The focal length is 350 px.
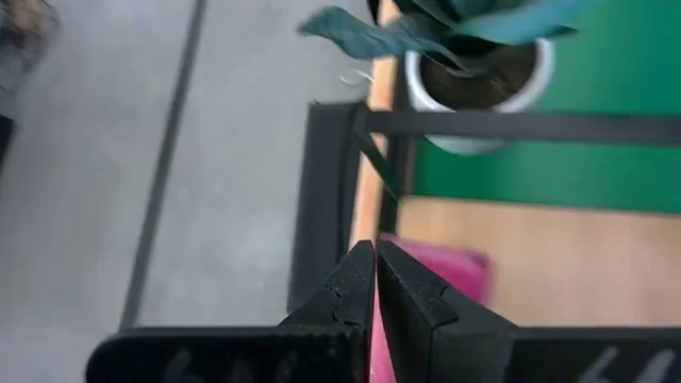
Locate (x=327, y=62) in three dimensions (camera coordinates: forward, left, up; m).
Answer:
(1.337, 0.063, 0.515)

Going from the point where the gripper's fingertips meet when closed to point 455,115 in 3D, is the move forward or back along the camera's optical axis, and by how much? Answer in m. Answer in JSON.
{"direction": "forward", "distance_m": 0.019}

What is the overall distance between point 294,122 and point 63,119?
124.9 centimetres

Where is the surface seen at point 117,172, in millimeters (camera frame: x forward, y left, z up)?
(1506, 995, 96)

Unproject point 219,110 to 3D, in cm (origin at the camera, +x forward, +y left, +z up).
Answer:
(142.7, 51.4, 35.1)

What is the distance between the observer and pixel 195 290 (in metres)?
1.276

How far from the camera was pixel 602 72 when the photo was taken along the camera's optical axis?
284 mm

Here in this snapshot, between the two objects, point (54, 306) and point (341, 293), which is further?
point (54, 306)

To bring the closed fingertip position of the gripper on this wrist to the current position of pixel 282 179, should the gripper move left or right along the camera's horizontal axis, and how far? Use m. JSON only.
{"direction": "left", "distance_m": 0.235}

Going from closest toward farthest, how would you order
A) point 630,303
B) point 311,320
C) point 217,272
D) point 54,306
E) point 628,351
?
point 628,351
point 311,320
point 630,303
point 217,272
point 54,306

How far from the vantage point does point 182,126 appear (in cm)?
146.2

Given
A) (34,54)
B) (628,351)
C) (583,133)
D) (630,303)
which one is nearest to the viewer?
(628,351)

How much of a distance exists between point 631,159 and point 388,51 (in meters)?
0.237

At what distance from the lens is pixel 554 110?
0.944ft

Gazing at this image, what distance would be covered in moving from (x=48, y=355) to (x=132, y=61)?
1.335 metres

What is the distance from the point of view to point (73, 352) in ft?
4.479

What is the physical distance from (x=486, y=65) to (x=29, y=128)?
2.283 m

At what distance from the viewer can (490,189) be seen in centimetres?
28.7

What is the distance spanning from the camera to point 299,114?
131.8 centimetres

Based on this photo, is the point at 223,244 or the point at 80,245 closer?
the point at 223,244

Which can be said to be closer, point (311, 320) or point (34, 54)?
point (311, 320)

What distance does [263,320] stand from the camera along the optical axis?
1176 mm

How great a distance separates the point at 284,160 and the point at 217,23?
30.19 inches

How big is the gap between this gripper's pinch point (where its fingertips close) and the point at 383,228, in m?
0.186

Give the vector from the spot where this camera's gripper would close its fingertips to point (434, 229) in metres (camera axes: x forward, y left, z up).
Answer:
(0.141, -0.056, -0.006)

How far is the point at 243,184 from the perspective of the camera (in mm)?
1319

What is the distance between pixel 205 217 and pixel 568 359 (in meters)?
1.413
